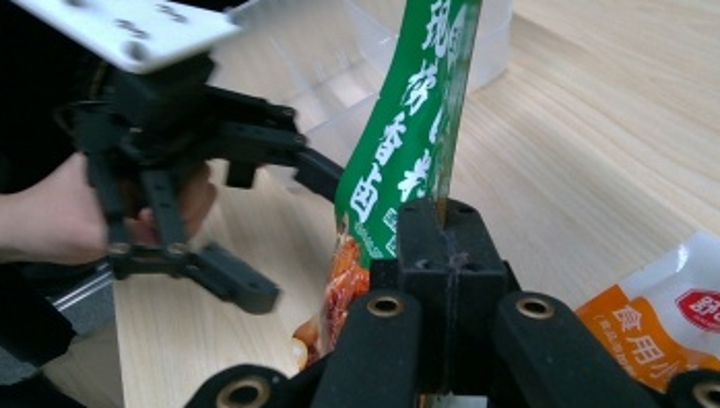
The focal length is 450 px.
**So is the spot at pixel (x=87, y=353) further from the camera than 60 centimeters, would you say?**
no

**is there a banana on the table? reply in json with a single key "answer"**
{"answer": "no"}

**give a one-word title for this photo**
gripping

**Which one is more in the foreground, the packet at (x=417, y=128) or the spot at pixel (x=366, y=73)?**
packet at (x=417, y=128)

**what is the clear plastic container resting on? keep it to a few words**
a light wooden table

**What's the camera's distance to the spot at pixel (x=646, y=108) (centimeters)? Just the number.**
29.8

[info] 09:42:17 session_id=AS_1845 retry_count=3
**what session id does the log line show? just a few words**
AS_1845

